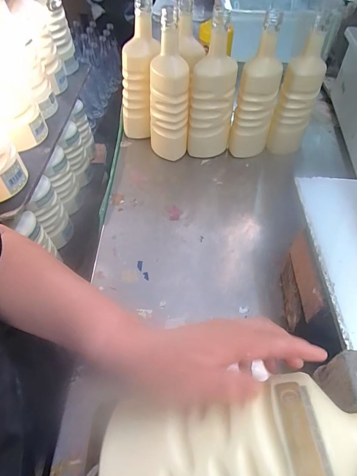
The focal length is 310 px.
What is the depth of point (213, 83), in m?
0.577
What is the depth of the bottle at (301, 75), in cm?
62.7
